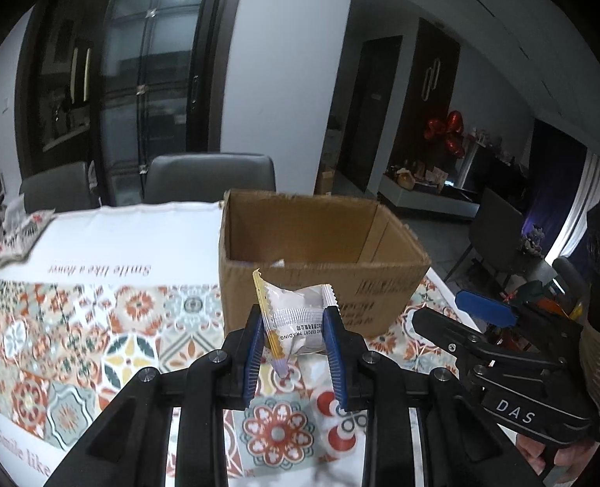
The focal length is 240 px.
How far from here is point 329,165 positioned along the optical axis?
358.2 centimetres

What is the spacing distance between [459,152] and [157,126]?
2715mm

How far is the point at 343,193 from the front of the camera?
9.162 feet

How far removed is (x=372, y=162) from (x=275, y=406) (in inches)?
114.18

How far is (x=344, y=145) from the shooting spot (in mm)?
3356

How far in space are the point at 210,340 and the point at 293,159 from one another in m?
1.25

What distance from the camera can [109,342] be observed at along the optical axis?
23.4cm

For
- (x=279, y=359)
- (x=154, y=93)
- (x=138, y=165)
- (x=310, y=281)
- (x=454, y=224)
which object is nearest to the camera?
(x=279, y=359)

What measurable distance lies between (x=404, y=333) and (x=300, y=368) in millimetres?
184

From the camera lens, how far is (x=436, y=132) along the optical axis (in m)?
2.08

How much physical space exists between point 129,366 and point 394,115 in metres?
2.81

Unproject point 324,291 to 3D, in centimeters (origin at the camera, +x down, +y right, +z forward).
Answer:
(3.0, 1.5, 14.6)

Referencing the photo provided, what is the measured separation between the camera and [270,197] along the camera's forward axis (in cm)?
31.8

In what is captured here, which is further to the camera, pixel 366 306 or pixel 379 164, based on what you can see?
pixel 379 164

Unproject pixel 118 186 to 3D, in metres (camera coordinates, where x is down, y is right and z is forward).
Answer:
(-0.392, -1.193, 1.217)

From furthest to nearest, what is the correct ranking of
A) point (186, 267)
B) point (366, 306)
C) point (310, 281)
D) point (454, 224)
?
point (454, 224) → point (186, 267) → point (366, 306) → point (310, 281)

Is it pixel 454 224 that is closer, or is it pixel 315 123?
pixel 315 123

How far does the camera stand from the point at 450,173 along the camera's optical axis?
255.8 cm

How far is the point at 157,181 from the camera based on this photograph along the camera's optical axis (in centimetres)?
56.2

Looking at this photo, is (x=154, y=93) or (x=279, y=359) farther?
(x=154, y=93)

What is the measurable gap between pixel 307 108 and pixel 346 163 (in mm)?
2303

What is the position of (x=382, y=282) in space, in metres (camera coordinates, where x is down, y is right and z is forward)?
(0.041, 0.088, 0.243)

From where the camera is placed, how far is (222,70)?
0.94 m
